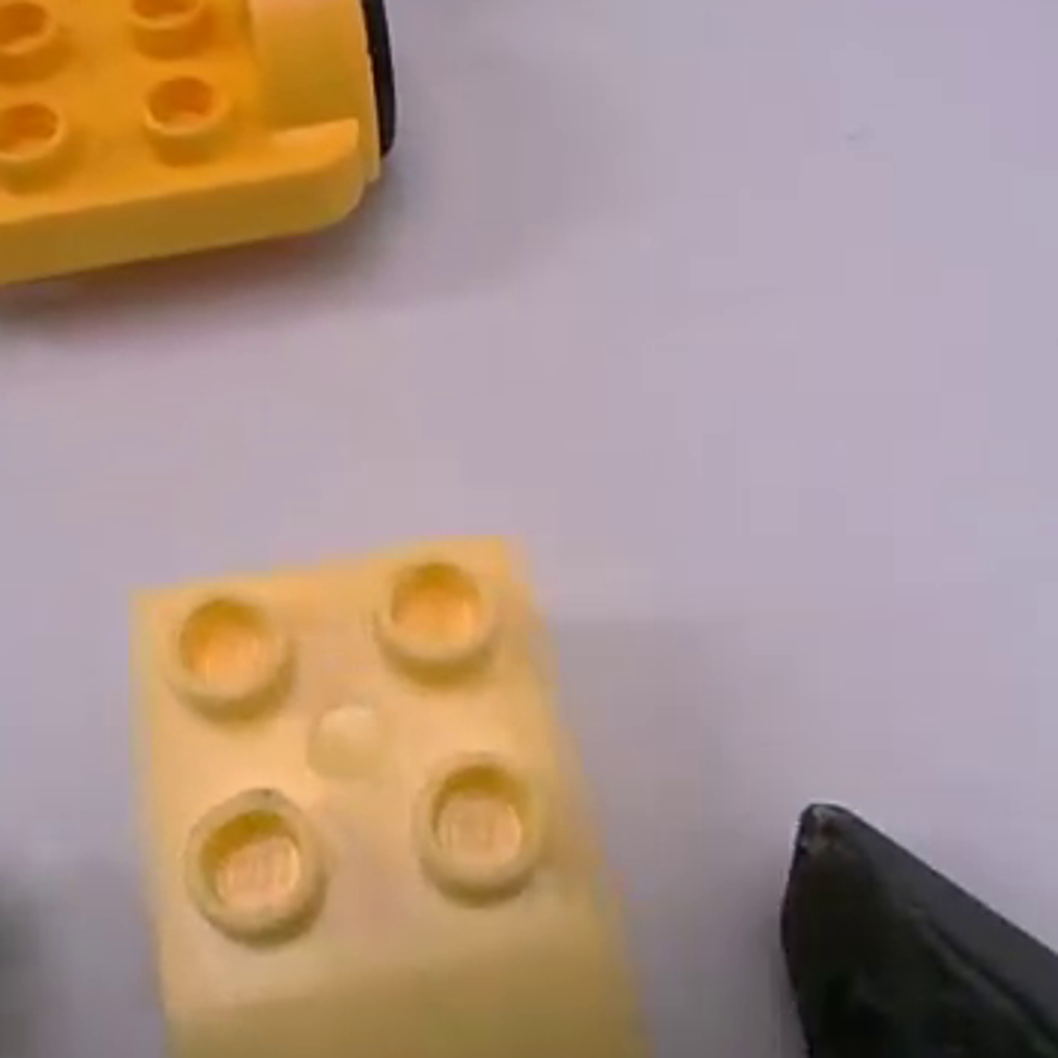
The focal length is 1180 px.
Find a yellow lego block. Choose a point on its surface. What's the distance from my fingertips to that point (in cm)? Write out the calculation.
Where the fingertips would meet: pixel (379, 883), depth ≈ 9.5 cm
Yellow lego block: pixel (390, 954), depth ≈ 7.9 cm
Ahead = object depth - fingertip depth = 7.9 - 9.5 = -1.6 cm
Right of the fingertips ≈ 0.1 cm
Down from the fingertips ≈ -0.1 cm
Total distance = sqrt(ahead^2 + right^2 + down^2) = sqrt((-1.6)^2 + 0.1^2 + (-0.1)^2) = 1.6 cm
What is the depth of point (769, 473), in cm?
12.2
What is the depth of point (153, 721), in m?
0.089
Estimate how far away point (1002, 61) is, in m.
0.151
